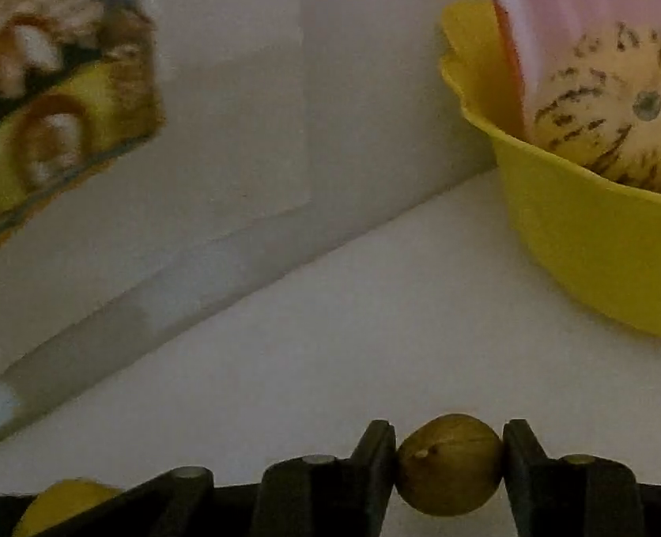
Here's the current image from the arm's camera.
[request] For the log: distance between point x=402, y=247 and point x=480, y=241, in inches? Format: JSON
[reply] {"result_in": 1.4}
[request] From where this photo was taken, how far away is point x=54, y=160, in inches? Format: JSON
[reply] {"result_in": 6.7}
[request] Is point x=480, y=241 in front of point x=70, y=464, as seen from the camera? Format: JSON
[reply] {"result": false}
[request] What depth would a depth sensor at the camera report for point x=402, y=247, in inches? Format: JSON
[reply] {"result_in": 10.5}
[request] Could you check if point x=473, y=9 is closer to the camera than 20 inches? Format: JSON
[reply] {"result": true}
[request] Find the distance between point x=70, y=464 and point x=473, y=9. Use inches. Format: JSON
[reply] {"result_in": 9.7}
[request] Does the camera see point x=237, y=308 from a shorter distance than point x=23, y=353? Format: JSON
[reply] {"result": false}
